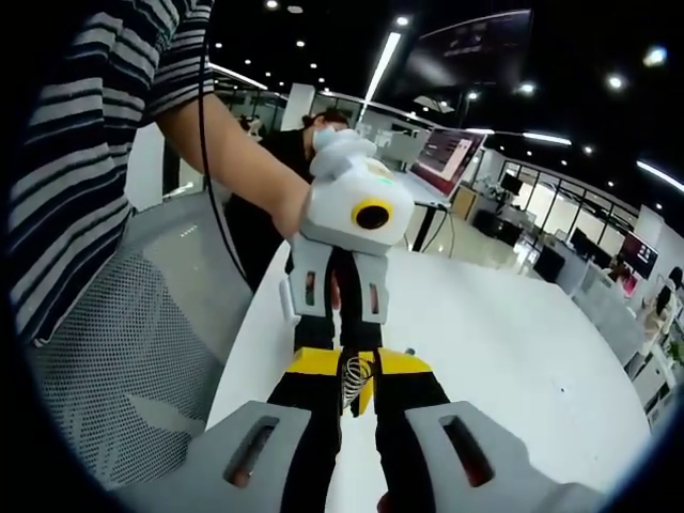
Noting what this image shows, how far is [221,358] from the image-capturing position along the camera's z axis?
233mm

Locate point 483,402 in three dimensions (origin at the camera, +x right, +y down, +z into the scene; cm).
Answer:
(19.1, 21.7, 23.3)

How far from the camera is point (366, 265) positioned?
0.183 meters

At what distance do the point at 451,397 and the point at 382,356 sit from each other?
0.778 ft

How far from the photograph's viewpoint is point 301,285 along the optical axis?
0.153 metres

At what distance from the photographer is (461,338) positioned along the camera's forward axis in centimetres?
35.3

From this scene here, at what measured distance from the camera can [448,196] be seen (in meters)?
0.584

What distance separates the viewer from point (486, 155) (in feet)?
16.472

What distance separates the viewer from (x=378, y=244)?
0.173 m

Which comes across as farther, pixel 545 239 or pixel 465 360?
pixel 545 239

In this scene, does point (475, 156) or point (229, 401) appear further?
point (475, 156)

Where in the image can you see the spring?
(357, 382)

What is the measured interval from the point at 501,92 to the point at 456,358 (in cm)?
478.3

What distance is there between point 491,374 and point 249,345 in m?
0.371

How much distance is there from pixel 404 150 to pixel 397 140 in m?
0.318

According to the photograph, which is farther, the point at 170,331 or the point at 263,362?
the point at 263,362

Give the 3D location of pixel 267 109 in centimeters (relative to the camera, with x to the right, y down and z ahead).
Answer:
(-224.8, -382.9, 486.2)

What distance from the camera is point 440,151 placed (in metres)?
0.691
